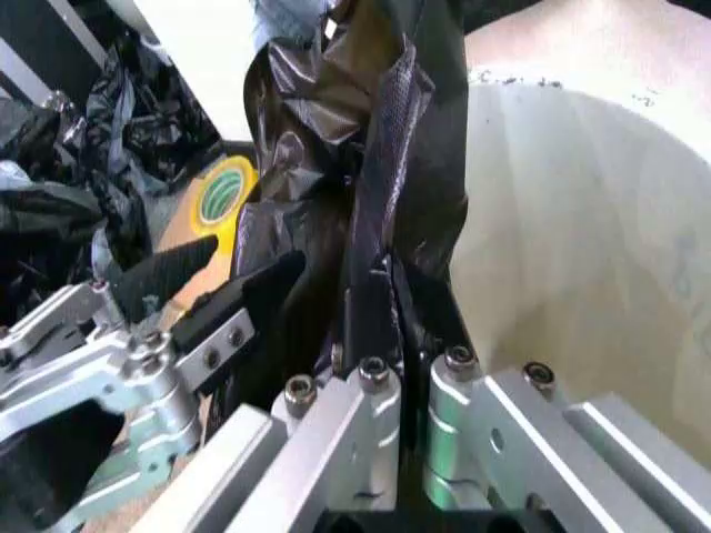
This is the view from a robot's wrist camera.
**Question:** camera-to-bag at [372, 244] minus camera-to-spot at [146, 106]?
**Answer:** -30.4 inches

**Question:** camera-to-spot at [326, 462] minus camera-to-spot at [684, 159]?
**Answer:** -3.8 inches

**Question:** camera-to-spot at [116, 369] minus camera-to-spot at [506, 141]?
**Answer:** -5.9 inches

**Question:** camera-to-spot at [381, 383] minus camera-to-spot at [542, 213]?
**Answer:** -6.9 inches

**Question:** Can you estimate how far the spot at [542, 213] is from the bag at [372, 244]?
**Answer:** 7.4 inches

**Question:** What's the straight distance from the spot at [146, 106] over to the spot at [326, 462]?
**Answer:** 40.8 inches

